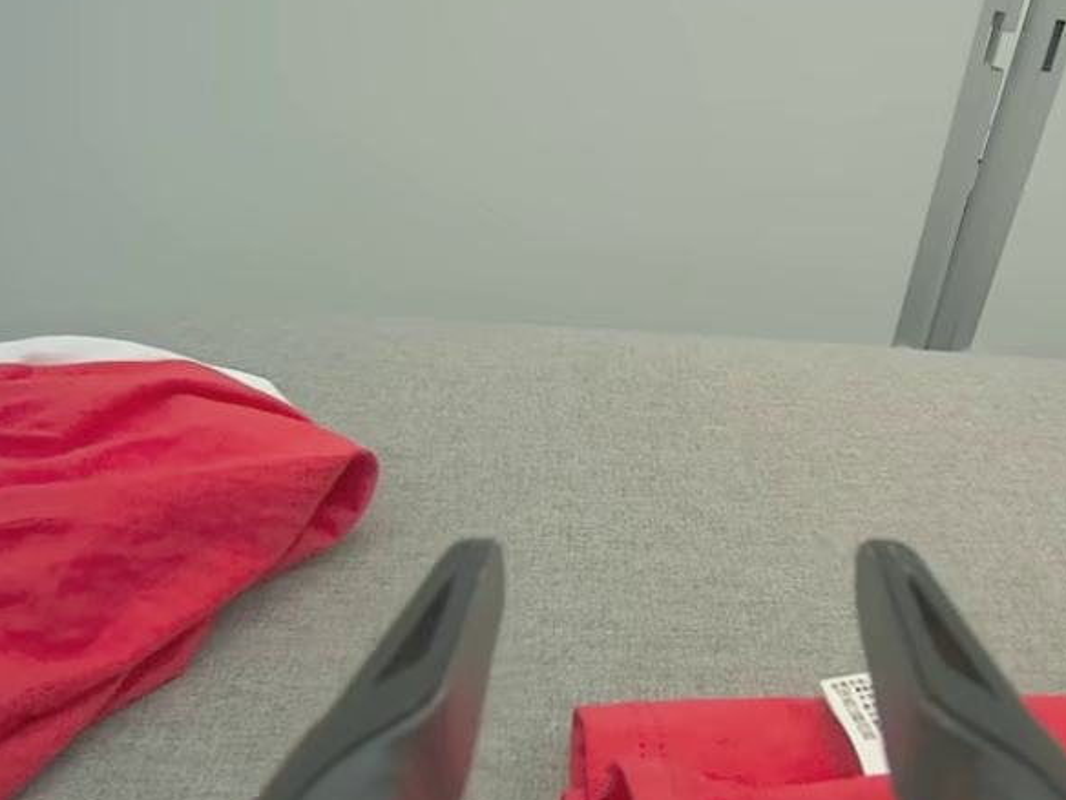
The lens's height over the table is 19 centimeters.
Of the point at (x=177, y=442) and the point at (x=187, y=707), the point at (x=187, y=707) is lower.
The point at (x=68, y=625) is 3 centimeters above the table.
